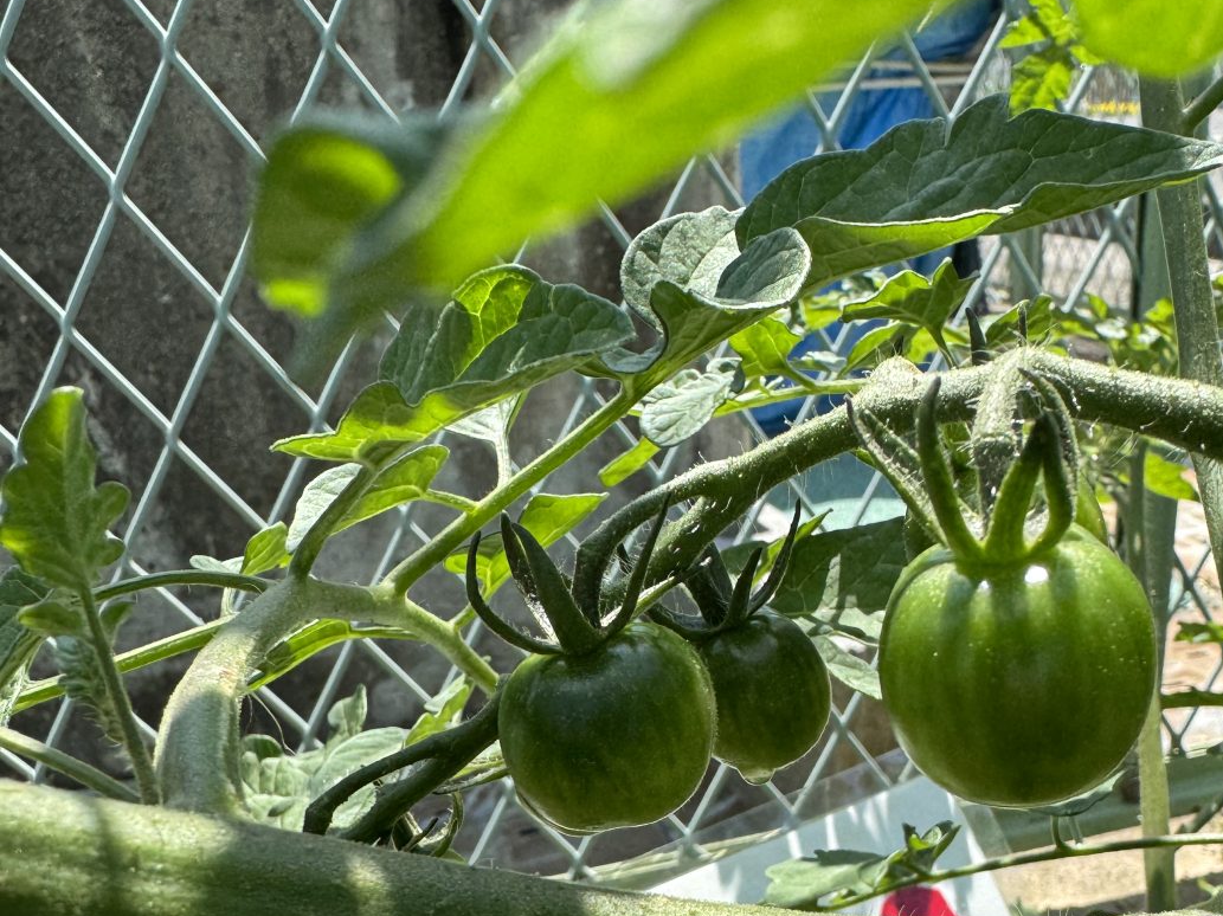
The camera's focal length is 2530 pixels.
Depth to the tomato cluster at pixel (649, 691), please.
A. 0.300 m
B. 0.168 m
A.
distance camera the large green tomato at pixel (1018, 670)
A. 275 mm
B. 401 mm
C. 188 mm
A.
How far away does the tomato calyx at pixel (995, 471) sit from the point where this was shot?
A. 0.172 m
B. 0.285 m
B.
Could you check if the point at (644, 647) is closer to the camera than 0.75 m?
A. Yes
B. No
A.
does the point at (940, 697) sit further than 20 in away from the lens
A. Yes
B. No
B.
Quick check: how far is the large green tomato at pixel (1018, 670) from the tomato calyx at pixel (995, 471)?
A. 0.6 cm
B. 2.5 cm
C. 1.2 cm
B.
